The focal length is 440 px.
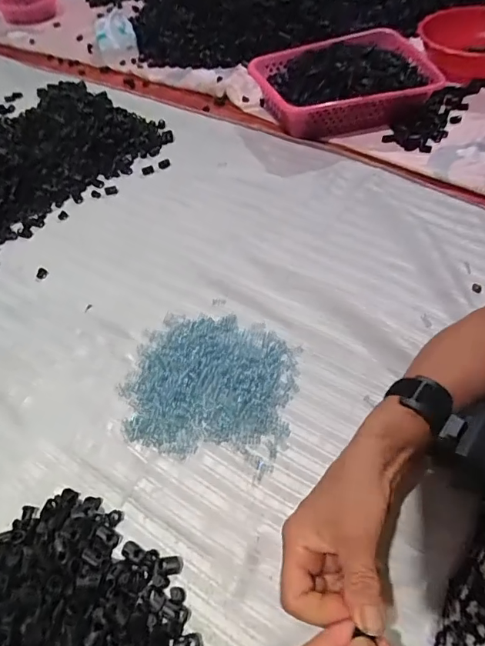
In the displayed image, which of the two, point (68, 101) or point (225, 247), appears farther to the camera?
point (68, 101)

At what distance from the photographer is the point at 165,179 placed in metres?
0.728

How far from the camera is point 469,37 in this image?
38.27 inches

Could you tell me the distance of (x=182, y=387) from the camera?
463 millimetres

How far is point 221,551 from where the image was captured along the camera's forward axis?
377 mm

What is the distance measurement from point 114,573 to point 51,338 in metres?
0.278

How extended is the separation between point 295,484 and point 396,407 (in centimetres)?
12.7

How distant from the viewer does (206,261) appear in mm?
599

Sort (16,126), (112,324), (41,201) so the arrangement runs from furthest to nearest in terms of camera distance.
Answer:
(16,126), (41,201), (112,324)

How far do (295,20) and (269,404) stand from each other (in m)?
0.954

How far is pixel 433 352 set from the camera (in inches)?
15.49

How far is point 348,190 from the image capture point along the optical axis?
0.697 meters

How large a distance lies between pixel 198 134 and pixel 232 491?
653mm

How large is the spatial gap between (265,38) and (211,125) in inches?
12.34

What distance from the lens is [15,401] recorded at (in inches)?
18.54

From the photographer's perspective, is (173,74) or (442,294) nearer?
(442,294)

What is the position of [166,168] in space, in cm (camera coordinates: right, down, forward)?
(-12.8, -26.2, 74.6)

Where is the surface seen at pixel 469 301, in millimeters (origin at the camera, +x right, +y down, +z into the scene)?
(282, -26, 551)

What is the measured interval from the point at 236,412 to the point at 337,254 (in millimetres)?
279

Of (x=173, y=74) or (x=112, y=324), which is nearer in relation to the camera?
(x=112, y=324)

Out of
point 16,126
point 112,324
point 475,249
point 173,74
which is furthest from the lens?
point 173,74

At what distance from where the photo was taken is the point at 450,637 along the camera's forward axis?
0.313m

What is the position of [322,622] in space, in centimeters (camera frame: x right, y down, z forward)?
(5.0, 18.8, 27.8)
